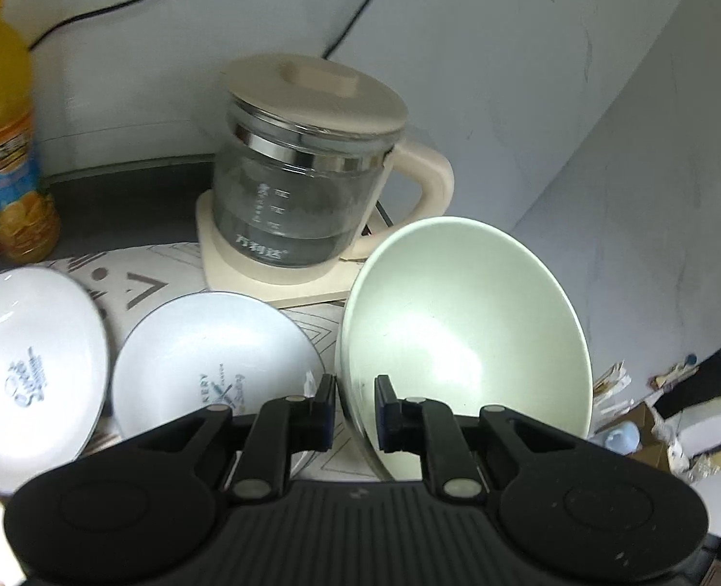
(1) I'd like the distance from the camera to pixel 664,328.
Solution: 57.2cm.
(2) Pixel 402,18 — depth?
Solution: 31.5cm.
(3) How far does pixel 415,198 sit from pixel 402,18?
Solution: 33.4cm.
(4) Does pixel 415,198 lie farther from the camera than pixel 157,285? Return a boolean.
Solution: True
